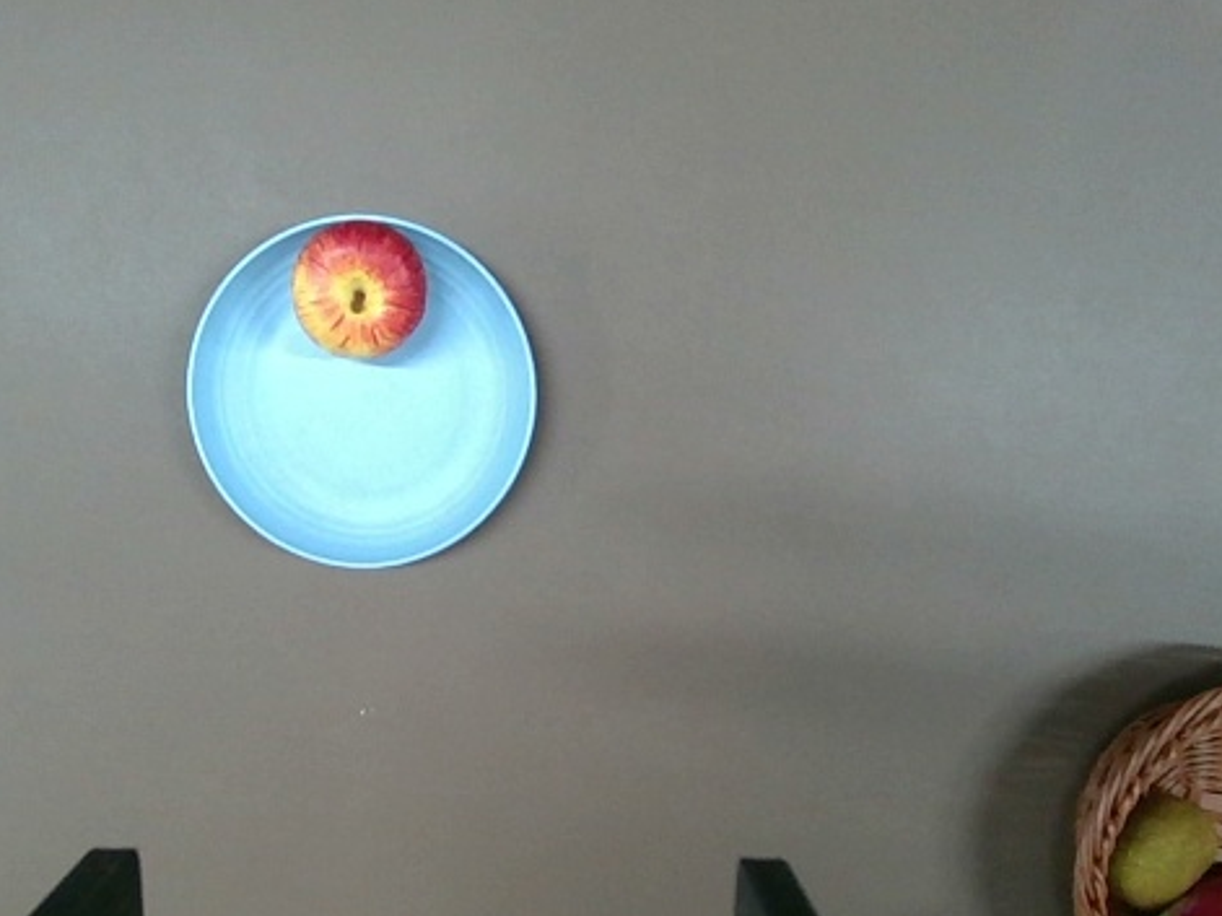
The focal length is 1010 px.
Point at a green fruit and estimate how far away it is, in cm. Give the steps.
Pixel: (1166, 847)
Edges: (1134, 903), (1193, 806)
Span in pixels = √((1193 − 1134)² + (903 − 806)²) = 114 px
Actual span ≈ 6.4 cm
Depth = focal length × actual span / span in pixels = 1010 × 6.4 / 114 = 56.7 cm
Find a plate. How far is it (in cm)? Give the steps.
Pixel: (354, 460)
Edges: (188, 390), (535, 390)
Span in pixels = 535 − 188 = 347 px
Actual span ≈ 19.9 cm
Depth = focal length × actual span / span in pixels = 1010 × 19.9 / 347 = 57.9 cm
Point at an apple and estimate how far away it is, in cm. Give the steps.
Pixel: (359, 276)
Edges: (291, 289), (426, 289)
Span in pixels = 426 − 291 = 135 px
Actual span ≈ 7.1 cm
Depth = focal length × actual span / span in pixels = 1010 × 7.1 / 135 = 53.1 cm
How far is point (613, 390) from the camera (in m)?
0.591
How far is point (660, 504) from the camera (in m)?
0.601
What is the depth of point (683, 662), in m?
0.615
